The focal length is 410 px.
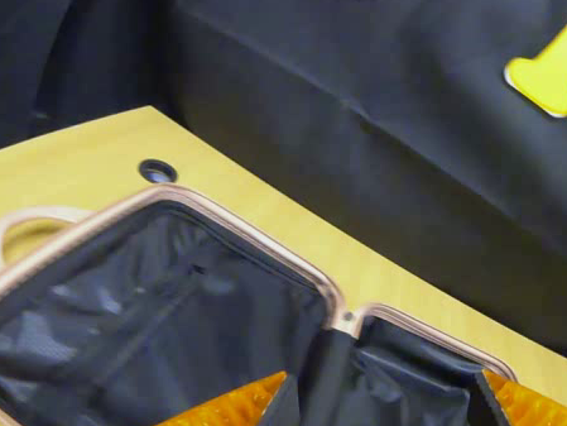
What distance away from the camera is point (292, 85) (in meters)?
0.50

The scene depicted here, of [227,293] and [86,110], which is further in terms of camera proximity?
[86,110]

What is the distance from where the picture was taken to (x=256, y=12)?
1.573ft

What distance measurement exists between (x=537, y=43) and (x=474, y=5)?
98 millimetres

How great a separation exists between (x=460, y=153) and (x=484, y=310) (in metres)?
0.29

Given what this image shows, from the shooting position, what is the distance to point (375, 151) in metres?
0.50

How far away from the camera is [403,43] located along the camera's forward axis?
1.452 feet

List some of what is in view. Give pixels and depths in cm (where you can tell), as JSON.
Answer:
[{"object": "pale pink suitcase", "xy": [148, 205], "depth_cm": 33.4}, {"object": "suitcase handle", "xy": [15, 228]}]

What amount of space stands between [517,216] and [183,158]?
1.504 feet

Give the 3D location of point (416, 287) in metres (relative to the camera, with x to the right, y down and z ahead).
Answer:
(0.184, 0.122, 0.536)

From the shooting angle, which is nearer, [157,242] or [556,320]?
[157,242]

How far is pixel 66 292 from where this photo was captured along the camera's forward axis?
0.24 meters

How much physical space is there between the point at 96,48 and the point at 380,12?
0.45 metres

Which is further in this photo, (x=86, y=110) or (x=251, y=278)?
(x=86, y=110)

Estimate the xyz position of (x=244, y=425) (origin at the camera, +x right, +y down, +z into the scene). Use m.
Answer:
(-0.016, 0.071, 0.106)

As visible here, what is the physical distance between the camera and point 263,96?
0.52m

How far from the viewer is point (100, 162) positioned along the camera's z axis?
430 millimetres

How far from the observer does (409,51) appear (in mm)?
443
